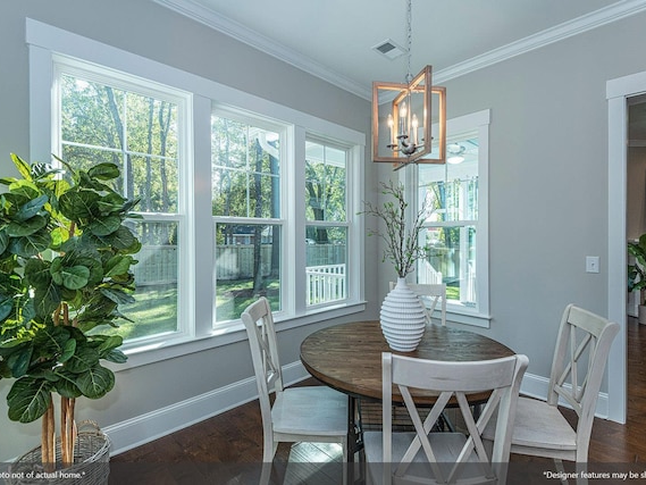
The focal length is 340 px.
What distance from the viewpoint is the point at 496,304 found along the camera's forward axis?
3.09 metres

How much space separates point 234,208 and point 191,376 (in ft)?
4.37

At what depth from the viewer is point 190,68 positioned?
245 cm

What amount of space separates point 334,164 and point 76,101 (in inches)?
89.9

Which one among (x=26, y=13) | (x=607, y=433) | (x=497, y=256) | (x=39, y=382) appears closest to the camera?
(x=39, y=382)

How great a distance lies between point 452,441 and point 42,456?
1.83m

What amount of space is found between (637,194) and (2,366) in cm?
797

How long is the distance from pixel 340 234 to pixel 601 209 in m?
2.28

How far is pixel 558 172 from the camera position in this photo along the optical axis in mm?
2728

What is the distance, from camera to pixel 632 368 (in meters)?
3.40

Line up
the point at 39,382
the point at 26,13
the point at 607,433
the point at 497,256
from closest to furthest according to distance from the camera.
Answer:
the point at 39,382 → the point at 26,13 → the point at 607,433 → the point at 497,256

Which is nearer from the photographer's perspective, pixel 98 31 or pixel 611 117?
pixel 98 31

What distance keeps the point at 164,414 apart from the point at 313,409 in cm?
124

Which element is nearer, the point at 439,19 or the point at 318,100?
the point at 439,19

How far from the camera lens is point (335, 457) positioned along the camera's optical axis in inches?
81.7

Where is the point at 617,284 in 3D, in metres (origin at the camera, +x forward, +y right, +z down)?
(2.42, 2.15, 0.31)

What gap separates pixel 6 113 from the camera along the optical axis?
178cm

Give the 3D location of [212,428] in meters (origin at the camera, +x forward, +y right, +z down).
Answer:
(2.40, -0.78, 1.32)

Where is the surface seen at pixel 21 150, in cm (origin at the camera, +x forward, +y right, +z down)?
(182, -162, -49)

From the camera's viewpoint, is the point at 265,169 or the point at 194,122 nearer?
the point at 194,122

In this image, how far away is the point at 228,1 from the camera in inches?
93.1

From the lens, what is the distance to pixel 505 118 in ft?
9.88

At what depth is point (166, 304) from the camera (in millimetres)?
2442
